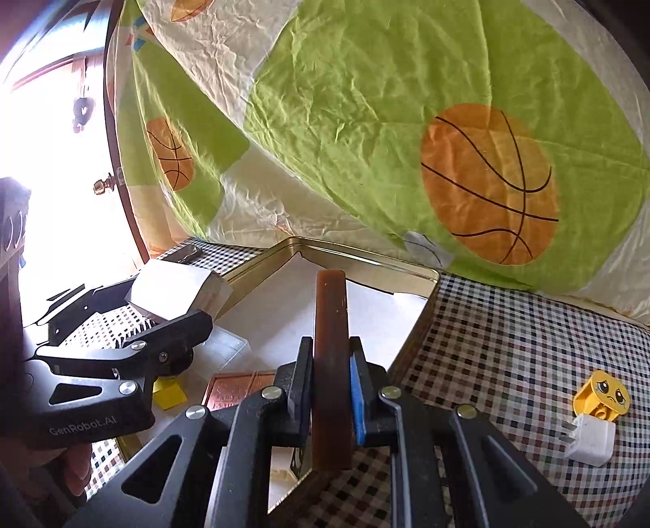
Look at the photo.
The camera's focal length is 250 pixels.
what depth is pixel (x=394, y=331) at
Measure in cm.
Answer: 22.8
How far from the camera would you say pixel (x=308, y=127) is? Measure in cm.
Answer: 24.5
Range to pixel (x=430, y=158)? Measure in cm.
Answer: 20.5
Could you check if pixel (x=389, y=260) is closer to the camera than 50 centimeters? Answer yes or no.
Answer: yes
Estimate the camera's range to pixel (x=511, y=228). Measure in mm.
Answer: 197
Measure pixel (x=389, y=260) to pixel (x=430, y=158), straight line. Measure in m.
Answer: 0.115
